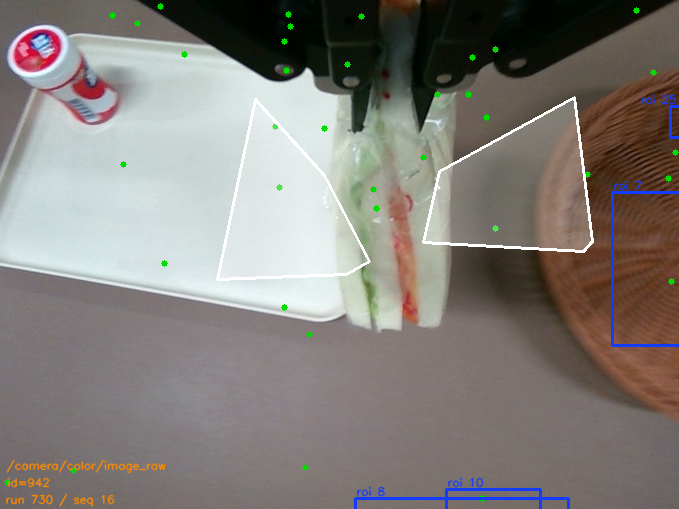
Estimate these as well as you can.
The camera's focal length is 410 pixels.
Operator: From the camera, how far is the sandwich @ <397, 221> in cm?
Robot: The distance from the camera to the sandwich @ <397, 221> is 16 centimeters.
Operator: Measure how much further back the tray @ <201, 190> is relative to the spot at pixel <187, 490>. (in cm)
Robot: The extra depth of the tray @ <201, 190> over the spot at pixel <187, 490> is 6 centimeters.
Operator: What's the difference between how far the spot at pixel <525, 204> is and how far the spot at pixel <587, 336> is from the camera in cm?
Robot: The camera's distance to the spot at pixel <525, 204> is greater than its distance to the spot at pixel <587, 336> by 8 centimeters.
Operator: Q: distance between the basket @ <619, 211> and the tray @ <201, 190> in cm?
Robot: The real-world distance between the basket @ <619, 211> and the tray @ <201, 190> is approximately 39 centimeters.
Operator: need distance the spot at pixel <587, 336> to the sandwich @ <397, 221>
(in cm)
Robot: The vector from the spot at pixel <587, 336> to the sandwich @ <397, 221> has a length of 24 centimeters.
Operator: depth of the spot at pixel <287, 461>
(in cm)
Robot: From where the picture was taken, the spot at pixel <287, 461> is about 35 centimeters away.
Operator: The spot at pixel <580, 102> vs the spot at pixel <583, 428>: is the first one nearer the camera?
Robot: nope
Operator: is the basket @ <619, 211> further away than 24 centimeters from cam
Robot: yep
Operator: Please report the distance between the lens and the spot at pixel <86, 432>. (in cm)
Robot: Along the camera's viewing axis, the spot at pixel <86, 432> is 36 centimeters out.
